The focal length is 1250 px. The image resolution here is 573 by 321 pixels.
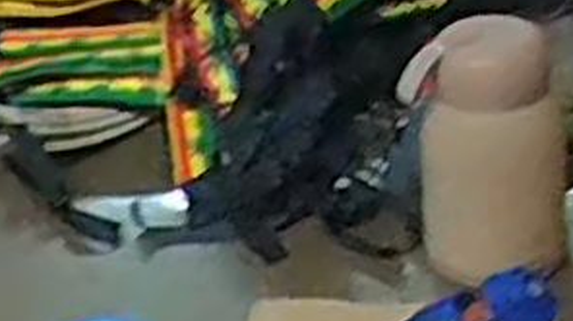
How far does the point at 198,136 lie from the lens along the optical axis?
77.5 centimetres

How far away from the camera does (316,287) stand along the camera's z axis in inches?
26.80

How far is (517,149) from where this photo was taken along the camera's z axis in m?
0.656

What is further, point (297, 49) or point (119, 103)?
point (119, 103)

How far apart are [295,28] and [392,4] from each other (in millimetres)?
147

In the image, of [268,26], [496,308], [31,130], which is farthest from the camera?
[31,130]

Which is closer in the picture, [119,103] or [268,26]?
[268,26]

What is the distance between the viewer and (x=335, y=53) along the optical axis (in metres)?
0.786

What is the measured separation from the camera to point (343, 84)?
2.561 feet

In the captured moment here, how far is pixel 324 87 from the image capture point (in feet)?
2.522

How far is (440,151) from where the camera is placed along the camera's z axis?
2.212 ft

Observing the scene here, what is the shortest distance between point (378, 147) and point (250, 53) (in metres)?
0.097

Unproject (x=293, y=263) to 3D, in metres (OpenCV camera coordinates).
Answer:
(0.004, 0.058, 0.697)

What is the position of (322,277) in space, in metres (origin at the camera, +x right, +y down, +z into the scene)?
(0.020, 0.064, 0.685)

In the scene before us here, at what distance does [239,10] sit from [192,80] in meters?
0.053

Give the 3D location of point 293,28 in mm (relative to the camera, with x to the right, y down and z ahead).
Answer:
(4, -81, 763)

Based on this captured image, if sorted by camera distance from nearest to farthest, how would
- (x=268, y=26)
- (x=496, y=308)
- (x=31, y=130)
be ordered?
(x=496, y=308) < (x=268, y=26) < (x=31, y=130)

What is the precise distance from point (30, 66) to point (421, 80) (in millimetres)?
364

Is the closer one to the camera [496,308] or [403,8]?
[496,308]

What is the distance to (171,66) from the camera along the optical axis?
81.6 centimetres

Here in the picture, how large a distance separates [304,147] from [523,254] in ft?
0.472

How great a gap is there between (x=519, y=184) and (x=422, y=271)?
73 millimetres

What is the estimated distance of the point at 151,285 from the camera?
2.410 ft
